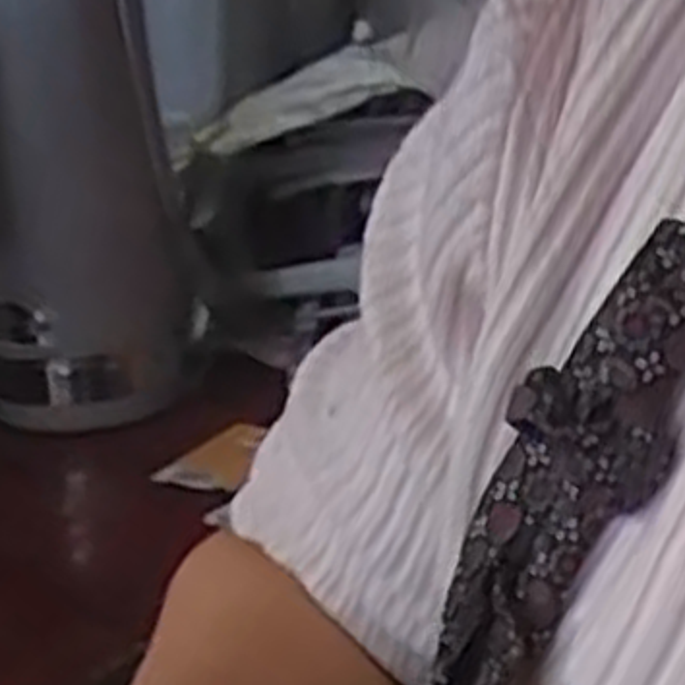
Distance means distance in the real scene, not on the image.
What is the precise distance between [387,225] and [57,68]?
0.566 m

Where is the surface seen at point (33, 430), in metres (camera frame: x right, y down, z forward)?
(-0.196, 0.056, 0.917)

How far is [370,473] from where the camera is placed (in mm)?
357

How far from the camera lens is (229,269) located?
105.8 cm

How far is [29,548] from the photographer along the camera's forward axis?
815 millimetres

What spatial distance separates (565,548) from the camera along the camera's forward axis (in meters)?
0.268

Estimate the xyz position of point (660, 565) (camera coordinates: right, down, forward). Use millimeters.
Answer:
(54, 38, 240)

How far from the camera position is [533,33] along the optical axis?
283 mm

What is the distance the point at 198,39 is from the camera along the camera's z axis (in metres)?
1.494

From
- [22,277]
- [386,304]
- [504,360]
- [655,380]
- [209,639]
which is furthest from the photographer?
[22,277]

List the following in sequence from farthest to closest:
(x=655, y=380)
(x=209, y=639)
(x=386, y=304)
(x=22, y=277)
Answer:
(x=22, y=277), (x=209, y=639), (x=386, y=304), (x=655, y=380)

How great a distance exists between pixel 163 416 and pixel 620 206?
2.324 ft

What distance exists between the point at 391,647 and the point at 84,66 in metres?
0.580

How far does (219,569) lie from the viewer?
0.423 meters

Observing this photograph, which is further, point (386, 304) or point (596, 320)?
point (386, 304)

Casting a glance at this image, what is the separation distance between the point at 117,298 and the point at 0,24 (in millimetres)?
181

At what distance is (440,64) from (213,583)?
63.2cm

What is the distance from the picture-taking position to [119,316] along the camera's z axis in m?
0.945

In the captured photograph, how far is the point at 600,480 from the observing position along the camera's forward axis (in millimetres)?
251

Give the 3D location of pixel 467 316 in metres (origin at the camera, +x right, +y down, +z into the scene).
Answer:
(0.026, -0.005, 0.304)

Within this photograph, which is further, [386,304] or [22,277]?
[22,277]

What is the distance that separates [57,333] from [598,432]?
0.713 meters

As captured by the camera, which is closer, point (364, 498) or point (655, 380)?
point (655, 380)
